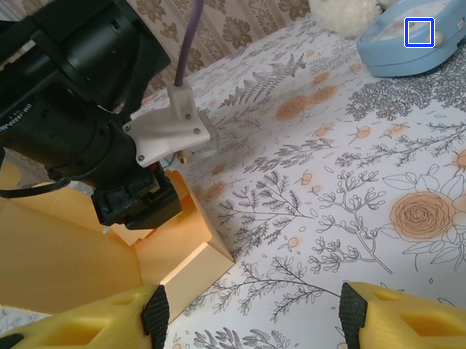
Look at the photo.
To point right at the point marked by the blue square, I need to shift 0.14 meters right and 0.08 meters up.
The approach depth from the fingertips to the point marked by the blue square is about 0.21 meters.
